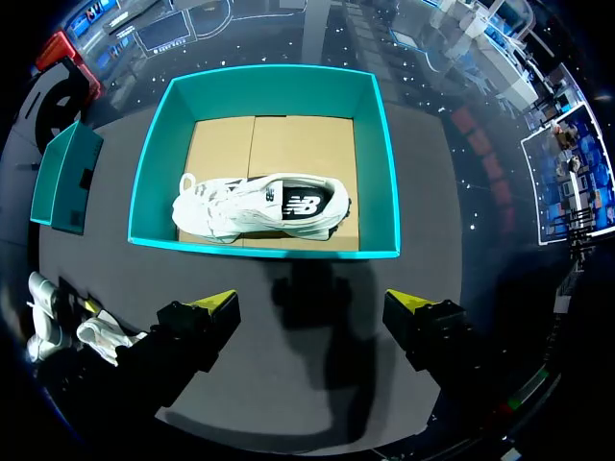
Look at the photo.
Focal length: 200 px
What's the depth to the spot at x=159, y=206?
28.2 centimetres
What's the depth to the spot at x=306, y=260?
35.7 centimetres
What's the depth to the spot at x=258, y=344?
32.5 centimetres
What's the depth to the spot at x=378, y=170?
28.4 centimetres
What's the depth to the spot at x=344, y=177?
38.1 centimetres
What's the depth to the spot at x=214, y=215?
27.2 centimetres
